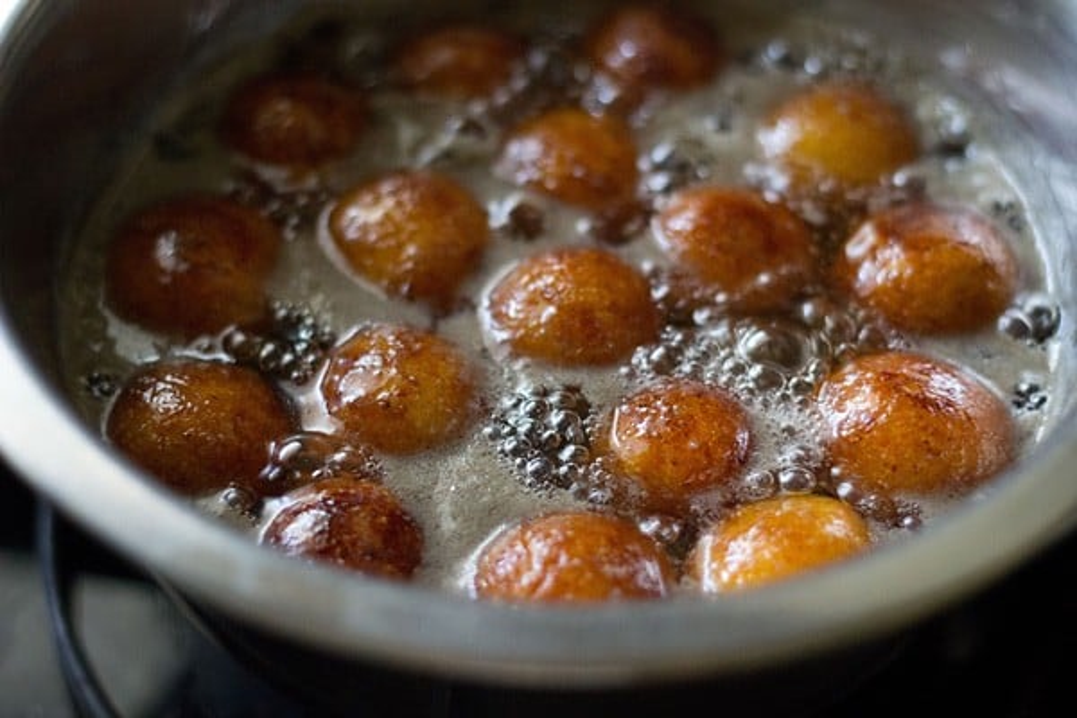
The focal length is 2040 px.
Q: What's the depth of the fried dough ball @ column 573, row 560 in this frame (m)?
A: Its depth is about 0.383 meters.
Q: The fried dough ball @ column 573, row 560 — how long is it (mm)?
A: 36 millimeters end to end.
